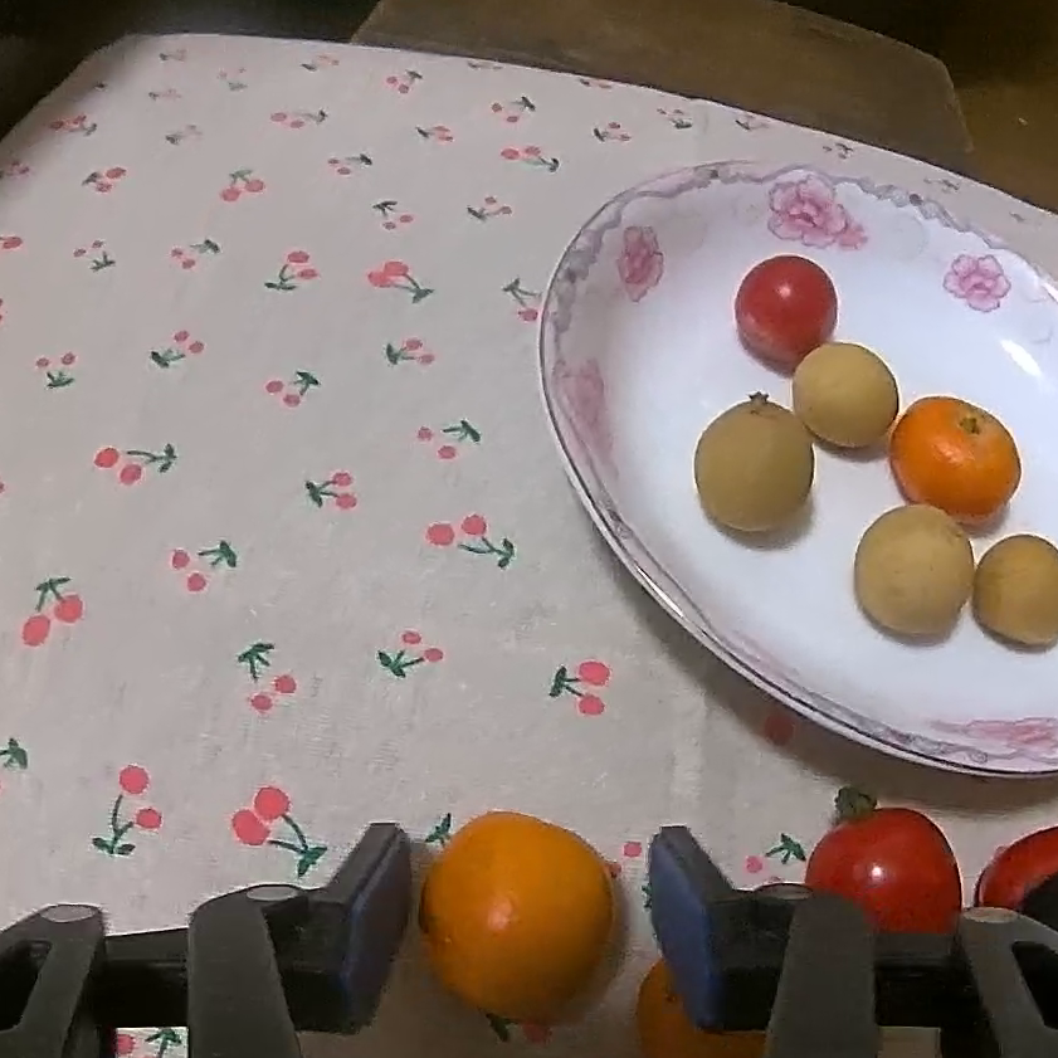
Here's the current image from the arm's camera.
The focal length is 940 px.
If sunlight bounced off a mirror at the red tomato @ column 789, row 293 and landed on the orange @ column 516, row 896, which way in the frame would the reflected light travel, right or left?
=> Left
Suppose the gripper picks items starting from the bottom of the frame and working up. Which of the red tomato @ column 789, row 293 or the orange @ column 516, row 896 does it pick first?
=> The orange
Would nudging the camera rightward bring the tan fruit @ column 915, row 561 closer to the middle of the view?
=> Yes
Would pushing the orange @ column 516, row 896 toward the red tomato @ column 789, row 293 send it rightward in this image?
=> Yes
